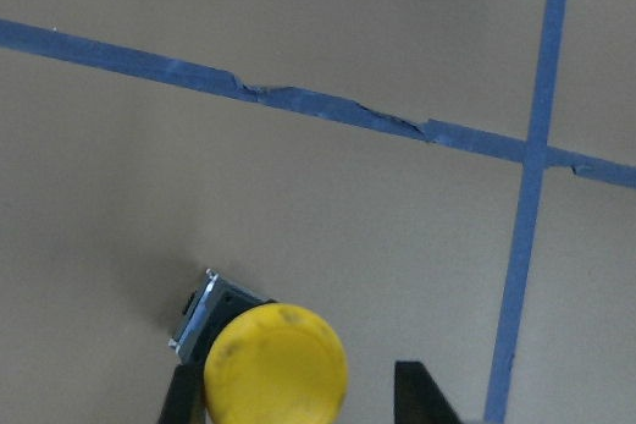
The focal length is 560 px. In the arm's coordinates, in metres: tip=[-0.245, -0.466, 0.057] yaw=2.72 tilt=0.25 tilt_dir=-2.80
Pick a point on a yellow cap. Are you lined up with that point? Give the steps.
Yellow cap: at (276, 372)
Going straight down, the gripper lands at: (299, 398)
Error right in the image ≈ -0.010 m
Error up in the image ≈ 0.013 m
Image right, in the arm's axes = (cos(yaw), sin(yaw)) = (cos(2.72), sin(2.72)) = (-0.912, 0.409)
Image up, in the arm's axes = (-sin(yaw), cos(yaw)) = (-0.409, -0.912)
Move = error right * image right + error up * image up = -0.010 * (-0.912, 0.409) + 0.013 * (-0.409, -0.912) = (0.004, -0.016) m
New position = tip + move = (-0.245, -0.466) + (0.004, -0.016) = (-0.241, -0.482) m
Length of the move = sqrt(0.004^2 + (-0.016)^2) = 0.016 m
Lined up (within 0.02 m)? 0.016 < 0.02, so yes
